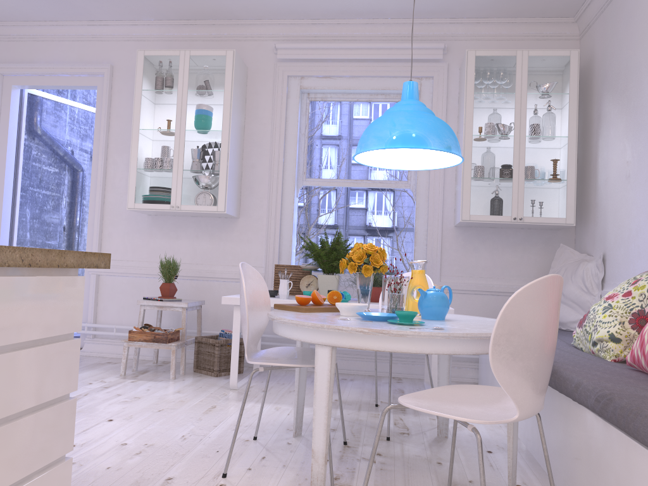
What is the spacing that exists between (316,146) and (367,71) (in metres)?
0.77

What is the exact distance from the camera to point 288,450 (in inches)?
100

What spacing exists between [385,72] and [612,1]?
1.71 metres

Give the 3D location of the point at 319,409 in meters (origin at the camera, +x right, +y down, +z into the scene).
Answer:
(-0.02, 0.60, 2.04)

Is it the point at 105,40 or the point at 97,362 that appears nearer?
the point at 97,362

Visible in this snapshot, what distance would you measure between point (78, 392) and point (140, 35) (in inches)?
124

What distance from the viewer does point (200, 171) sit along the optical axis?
4.43 meters

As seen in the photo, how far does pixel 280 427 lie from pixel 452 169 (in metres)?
2.63

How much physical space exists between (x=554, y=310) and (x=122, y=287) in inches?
160

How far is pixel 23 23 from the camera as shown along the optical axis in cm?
504

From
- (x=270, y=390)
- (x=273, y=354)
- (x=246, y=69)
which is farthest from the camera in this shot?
(x=246, y=69)

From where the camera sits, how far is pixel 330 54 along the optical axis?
4.68 metres

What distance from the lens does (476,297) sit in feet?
14.8

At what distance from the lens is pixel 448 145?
8.81ft

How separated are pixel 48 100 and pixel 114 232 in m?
1.73

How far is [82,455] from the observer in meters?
2.36

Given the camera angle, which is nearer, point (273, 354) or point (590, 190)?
point (273, 354)

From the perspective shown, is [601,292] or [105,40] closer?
[601,292]

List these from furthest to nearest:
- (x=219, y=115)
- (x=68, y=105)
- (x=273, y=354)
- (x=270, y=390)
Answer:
(x=68, y=105) > (x=219, y=115) > (x=270, y=390) > (x=273, y=354)

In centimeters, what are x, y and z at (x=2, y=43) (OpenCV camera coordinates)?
(-295, -183, 514)

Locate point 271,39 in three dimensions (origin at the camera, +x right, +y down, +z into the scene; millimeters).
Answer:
(-450, -1752, 4833)

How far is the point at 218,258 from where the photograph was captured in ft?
15.7

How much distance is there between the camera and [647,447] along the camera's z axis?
59.8 inches
